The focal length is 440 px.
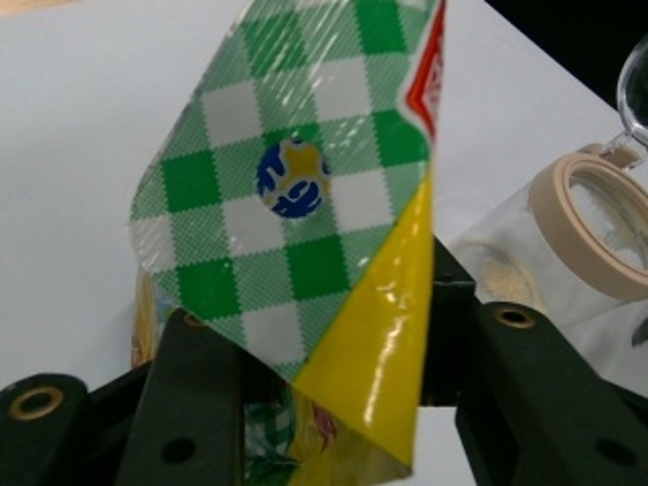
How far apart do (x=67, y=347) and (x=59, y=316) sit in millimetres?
14

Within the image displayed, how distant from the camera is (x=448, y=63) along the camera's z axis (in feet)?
1.407

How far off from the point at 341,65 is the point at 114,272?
0.575 feet

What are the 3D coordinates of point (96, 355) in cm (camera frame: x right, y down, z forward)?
(-9.9, 4.9, 18.3)

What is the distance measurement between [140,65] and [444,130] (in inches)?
9.42

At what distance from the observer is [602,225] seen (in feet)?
0.878

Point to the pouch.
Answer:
(292, 193)

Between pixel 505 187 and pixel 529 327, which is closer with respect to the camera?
pixel 529 327

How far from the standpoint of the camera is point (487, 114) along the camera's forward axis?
411mm

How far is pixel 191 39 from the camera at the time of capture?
12.07 inches

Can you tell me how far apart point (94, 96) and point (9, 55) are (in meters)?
0.053

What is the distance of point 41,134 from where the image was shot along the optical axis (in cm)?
22.3

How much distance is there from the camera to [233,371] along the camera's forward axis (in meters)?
0.063

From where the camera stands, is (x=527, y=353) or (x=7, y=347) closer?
(x=527, y=353)

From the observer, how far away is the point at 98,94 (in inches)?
9.91

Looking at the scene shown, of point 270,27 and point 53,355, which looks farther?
point 53,355

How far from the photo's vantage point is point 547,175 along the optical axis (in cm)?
23.1

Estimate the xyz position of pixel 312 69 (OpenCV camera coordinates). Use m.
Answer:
(-0.002, -0.027, 0.070)
